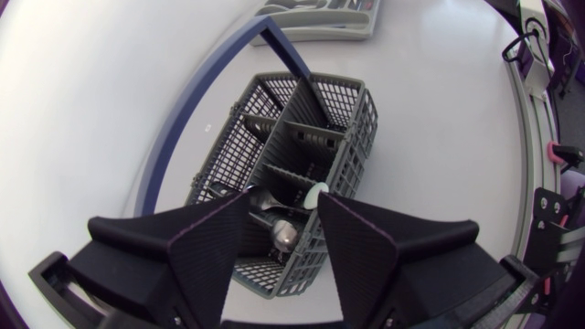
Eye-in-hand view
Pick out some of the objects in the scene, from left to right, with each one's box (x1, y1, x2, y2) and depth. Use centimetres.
- gray plastic cutlery basket: [187, 73, 378, 298]; 22.1 cm
- metal spoon: [207, 182, 239, 197]; 23.1 cm
- metal spoon: [247, 186, 307, 213]; 19.7 cm
- gray cutlery tray: [250, 0, 381, 46]; 45.7 cm
- metal spoon: [271, 219, 300, 252]; 16.2 cm

